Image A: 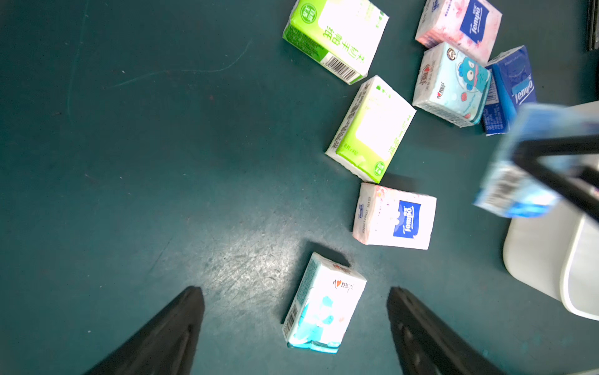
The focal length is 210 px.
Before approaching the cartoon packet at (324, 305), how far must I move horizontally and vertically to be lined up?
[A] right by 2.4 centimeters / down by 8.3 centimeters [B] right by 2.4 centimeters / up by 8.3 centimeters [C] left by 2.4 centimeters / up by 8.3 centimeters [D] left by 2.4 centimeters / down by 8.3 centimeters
[A]
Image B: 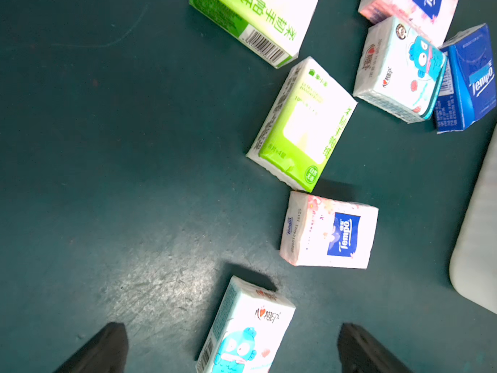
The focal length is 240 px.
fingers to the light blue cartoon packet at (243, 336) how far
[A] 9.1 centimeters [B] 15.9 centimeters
[A]
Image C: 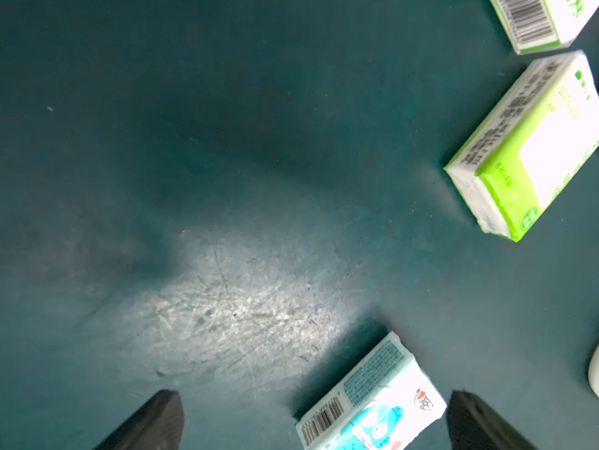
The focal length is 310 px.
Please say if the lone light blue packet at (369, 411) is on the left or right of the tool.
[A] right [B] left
[A]
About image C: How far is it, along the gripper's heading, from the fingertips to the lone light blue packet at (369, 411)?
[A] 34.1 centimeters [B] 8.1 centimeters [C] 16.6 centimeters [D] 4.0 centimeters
[D]
